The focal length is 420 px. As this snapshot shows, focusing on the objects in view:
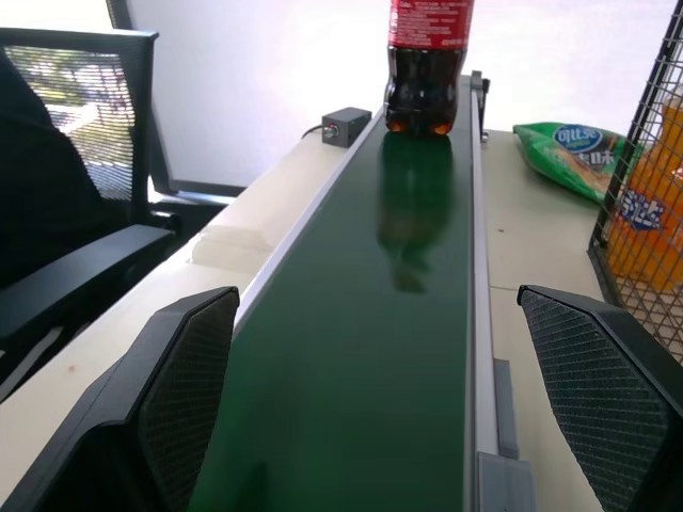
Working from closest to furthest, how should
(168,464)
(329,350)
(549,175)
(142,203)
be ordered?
(168,464) < (329,350) < (549,175) < (142,203)

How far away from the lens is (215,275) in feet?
1.010

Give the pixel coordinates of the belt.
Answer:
[363, 321]

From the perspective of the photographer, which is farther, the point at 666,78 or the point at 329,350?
the point at 666,78

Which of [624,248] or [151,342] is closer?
[151,342]

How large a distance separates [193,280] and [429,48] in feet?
0.778

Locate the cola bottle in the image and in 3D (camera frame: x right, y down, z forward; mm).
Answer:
(428, 64), at (64, -142, 306)

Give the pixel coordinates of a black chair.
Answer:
(75, 214)

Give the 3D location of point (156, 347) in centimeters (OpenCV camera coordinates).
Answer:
(-3.0, 1.5, 6.8)

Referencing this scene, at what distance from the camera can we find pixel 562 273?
30.4 cm

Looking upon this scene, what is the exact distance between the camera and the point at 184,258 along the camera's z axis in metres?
0.331

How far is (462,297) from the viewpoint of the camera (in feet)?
0.535

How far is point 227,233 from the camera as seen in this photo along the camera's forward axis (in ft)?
1.191

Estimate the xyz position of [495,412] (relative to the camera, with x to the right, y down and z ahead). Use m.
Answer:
(0.044, 0.044, 0.119)

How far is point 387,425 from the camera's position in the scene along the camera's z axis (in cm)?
11.6

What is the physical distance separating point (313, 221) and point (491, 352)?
0.112 m

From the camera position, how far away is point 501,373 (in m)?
0.133

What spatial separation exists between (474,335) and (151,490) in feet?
0.367

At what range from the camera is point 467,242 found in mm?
199

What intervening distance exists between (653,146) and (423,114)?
0.505 feet
